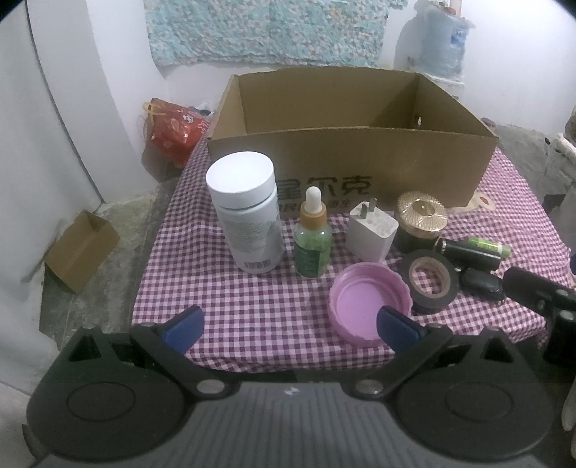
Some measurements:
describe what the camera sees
A black gripper faces a table with a checkered cloth, holding an open box and an assortment of small items such as bottles, a jar and a pink round container.
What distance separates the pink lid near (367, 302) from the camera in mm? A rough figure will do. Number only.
249
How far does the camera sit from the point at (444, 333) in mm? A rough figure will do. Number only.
82
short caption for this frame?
Small household items on a checkered tablecloth
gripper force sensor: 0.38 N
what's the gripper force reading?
0.38 N
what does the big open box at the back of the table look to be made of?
It looks like brown cardboard.
